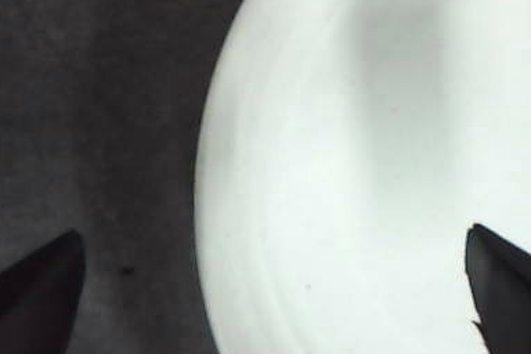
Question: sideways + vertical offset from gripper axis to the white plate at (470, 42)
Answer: right 5.6 centimeters and up 2.0 centimeters

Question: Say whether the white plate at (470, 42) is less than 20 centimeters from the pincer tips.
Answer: yes

